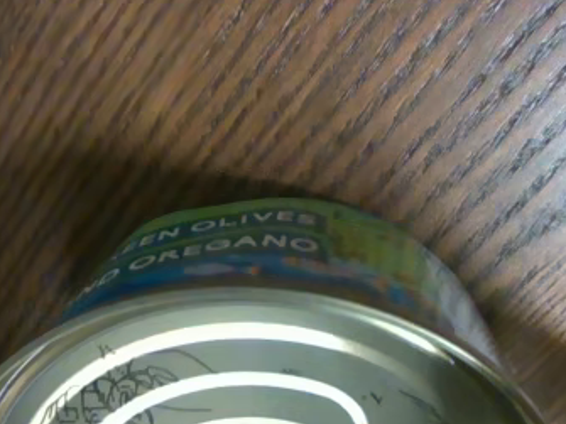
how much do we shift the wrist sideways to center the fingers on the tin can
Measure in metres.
0.003 to the left
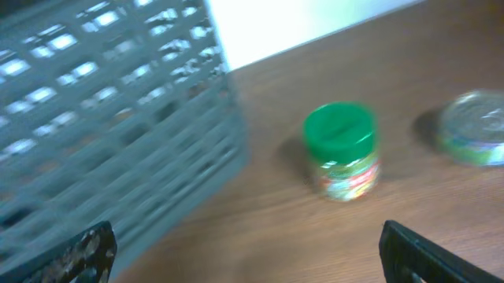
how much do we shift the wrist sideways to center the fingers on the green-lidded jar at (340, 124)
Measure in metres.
0.084 to the right
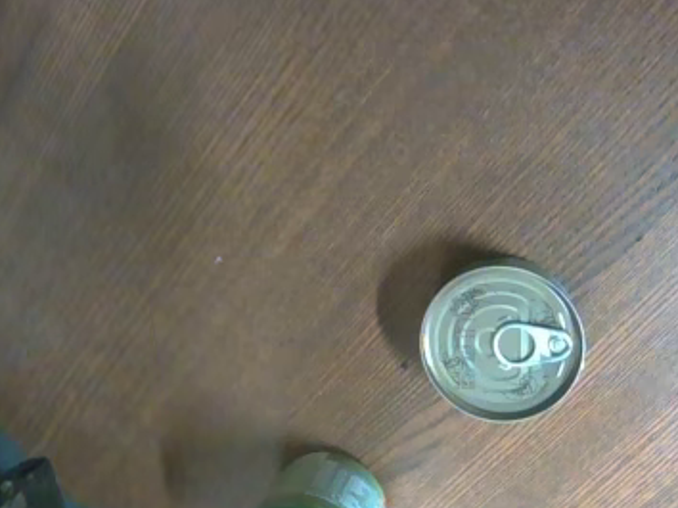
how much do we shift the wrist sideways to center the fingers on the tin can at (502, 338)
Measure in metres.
0.052 to the right
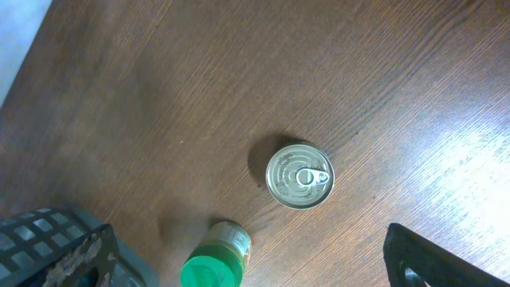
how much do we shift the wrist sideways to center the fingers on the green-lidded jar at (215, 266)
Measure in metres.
0.040 to the left
